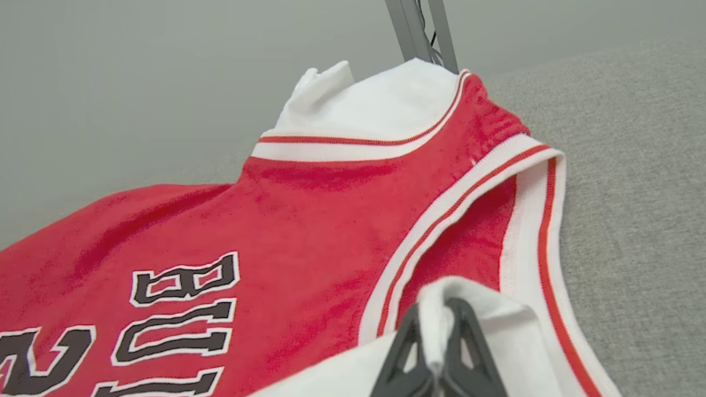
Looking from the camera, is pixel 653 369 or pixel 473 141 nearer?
pixel 653 369

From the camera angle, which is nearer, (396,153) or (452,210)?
(452,210)

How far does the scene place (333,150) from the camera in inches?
9.73

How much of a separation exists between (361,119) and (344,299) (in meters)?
0.124

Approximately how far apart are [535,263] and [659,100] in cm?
13.7

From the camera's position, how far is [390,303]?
150 mm

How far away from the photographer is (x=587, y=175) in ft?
0.596

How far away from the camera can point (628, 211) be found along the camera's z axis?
15.6 cm

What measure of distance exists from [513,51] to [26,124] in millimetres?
759

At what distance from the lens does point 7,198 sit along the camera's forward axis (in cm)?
91.4

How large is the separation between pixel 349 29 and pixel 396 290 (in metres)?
0.529

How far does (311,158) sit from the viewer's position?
0.249 metres

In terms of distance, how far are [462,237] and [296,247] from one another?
0.257 feet

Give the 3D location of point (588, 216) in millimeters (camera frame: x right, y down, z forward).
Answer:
(92, 6, 161)

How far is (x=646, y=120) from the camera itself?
0.202 meters

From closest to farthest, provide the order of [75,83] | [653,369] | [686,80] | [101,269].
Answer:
[653,369]
[686,80]
[101,269]
[75,83]

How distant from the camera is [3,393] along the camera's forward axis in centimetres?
20.5

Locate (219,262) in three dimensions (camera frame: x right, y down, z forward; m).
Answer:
(-0.064, 0.032, 0.224)

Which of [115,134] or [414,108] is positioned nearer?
[414,108]

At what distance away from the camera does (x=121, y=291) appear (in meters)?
0.237

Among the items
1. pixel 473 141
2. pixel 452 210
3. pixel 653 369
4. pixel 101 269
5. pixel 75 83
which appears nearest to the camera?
pixel 653 369

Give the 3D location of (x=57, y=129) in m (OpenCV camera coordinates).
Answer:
(-0.460, -0.102, 0.801)

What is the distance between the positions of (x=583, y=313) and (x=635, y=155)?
95mm
